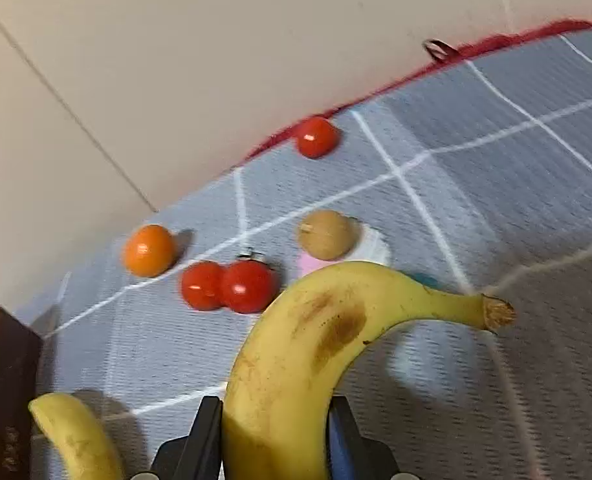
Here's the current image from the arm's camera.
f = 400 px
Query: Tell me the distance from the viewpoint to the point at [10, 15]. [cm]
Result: Estimated at 23.4 centimetres.
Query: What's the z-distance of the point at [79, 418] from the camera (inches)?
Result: It's 6.7 inches away.
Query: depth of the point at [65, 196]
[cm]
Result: The camera is 35.7 centimetres from the point at [65, 196].
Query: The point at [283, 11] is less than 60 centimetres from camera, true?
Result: Yes
